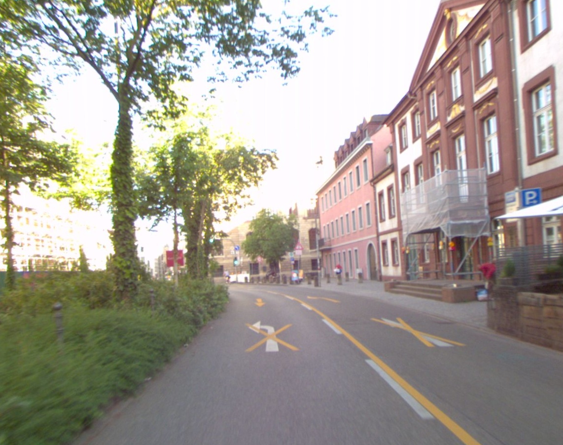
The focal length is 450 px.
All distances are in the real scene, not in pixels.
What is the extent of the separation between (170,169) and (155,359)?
921cm

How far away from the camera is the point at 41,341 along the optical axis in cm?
623

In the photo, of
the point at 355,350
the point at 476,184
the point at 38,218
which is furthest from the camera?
the point at 38,218

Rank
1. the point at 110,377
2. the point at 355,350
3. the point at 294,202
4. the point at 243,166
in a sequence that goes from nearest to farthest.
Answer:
the point at 110,377
the point at 355,350
the point at 243,166
the point at 294,202

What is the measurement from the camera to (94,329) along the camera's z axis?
6314 mm

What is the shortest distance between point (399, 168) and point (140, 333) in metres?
25.5

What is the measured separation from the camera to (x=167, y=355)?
739 cm

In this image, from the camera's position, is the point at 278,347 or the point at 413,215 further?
the point at 413,215

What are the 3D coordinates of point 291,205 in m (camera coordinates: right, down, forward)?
(1.58, -2.38, 71.13)

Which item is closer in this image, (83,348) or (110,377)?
(110,377)

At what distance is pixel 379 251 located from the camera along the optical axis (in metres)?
34.7

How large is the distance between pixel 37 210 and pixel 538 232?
132ft

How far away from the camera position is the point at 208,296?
1456cm

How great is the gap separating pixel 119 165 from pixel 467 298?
12264 millimetres

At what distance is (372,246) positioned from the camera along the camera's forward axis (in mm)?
37690

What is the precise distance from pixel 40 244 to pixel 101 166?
1101 inches

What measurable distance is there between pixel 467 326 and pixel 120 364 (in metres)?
9.13

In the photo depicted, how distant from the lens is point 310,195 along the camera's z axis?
7107 centimetres

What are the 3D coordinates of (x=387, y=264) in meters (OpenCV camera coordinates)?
(7.93, 3.24, 33.34)

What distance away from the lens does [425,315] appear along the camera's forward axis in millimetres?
14165

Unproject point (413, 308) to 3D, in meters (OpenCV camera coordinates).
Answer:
(4.89, 3.20, 16.28)

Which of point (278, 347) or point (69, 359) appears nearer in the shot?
point (69, 359)

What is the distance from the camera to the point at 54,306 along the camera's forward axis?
9.00 m
